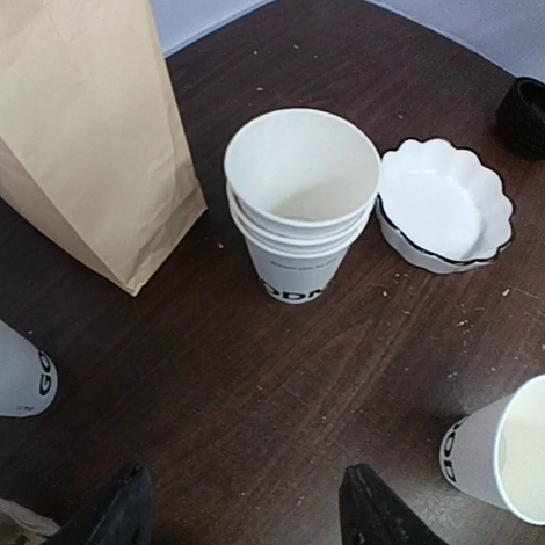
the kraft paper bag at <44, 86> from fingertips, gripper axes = left 9.9 cm, then up 10.9 cm, then forward 11.9 cm
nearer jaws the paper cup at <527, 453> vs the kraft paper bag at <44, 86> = kraft paper bag
